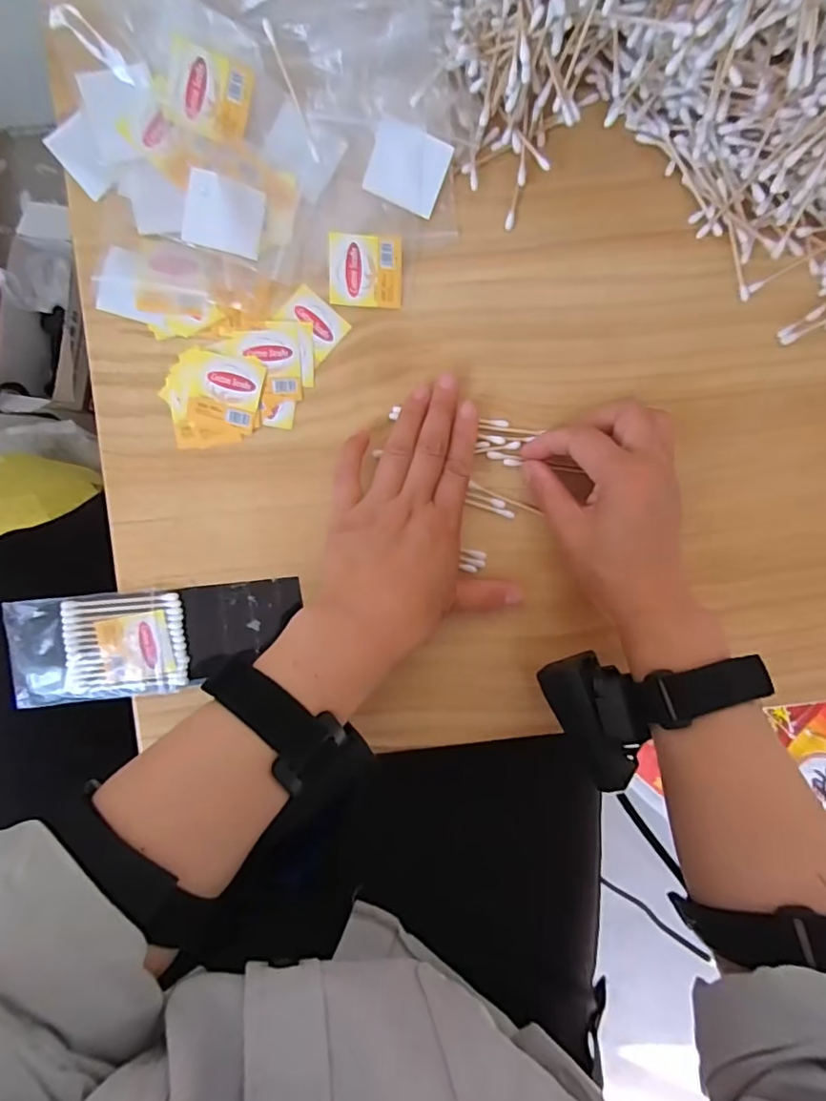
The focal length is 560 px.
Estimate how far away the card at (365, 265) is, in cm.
33.5
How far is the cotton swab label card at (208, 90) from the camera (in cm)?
31.3
